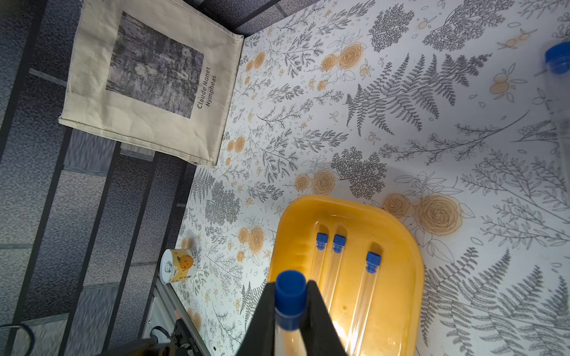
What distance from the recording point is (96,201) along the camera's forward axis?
530 millimetres

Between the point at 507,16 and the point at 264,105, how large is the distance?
36.8cm

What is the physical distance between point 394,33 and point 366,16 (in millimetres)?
65

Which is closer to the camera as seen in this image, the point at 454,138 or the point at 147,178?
the point at 454,138

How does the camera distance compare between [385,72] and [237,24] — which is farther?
[237,24]

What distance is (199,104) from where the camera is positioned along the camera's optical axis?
0.516m

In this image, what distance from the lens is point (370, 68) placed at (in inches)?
11.54

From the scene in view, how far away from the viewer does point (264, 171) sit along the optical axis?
0.407m

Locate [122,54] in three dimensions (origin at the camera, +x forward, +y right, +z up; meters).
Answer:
(0.425, -0.353, 0.248)

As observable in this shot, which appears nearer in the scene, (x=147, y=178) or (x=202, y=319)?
(x=202, y=319)

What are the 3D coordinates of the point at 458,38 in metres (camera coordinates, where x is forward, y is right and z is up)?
(0.228, 0.196, 0.151)

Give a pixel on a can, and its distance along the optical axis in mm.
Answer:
[179, 266], 475 mm

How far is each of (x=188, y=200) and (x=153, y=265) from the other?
243 millimetres

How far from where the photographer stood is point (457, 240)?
7.74 inches

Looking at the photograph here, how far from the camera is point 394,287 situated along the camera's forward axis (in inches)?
8.65

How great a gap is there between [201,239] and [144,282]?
12.14 inches

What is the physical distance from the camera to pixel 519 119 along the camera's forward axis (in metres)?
0.184

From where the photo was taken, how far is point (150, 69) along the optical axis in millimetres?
457
